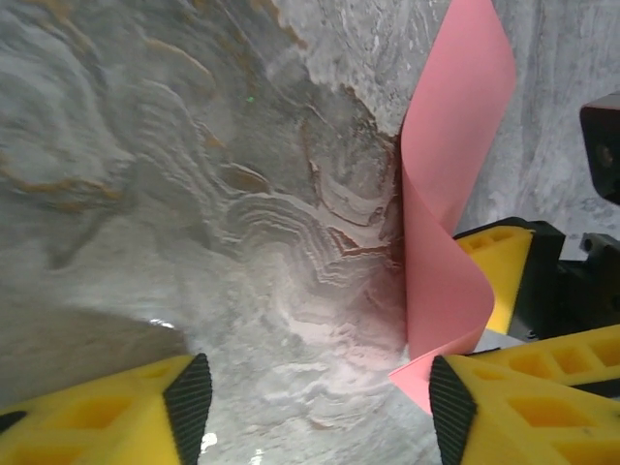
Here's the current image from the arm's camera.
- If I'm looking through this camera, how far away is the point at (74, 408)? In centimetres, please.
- 6.6 cm
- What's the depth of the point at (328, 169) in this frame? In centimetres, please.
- 11.4 cm
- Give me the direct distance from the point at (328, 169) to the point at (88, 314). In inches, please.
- 2.8 in
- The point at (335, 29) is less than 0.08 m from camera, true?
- no
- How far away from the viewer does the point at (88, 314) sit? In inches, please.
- 2.8 in
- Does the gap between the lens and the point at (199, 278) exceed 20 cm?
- no
